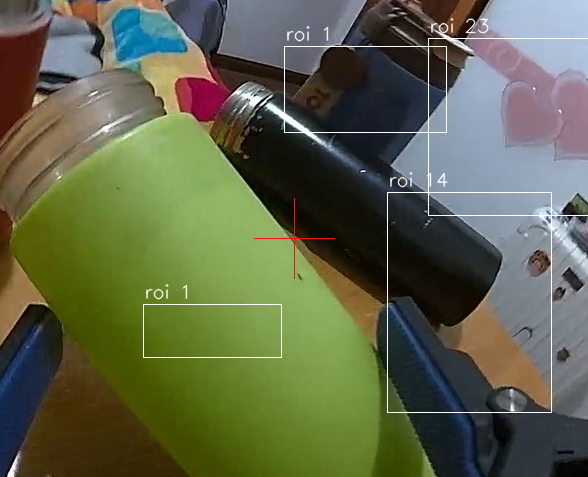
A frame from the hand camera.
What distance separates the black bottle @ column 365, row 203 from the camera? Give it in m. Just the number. 0.284
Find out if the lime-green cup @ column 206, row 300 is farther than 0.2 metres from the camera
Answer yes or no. No
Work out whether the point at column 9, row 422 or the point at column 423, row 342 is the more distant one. point at column 423, row 342
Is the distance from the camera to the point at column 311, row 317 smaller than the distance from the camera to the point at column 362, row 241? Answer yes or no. Yes
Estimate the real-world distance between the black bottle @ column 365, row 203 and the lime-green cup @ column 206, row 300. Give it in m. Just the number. 0.200
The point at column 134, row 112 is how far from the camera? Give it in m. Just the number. 0.100
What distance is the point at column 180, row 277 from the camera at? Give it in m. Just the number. 0.096
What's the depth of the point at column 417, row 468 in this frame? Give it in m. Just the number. 0.107
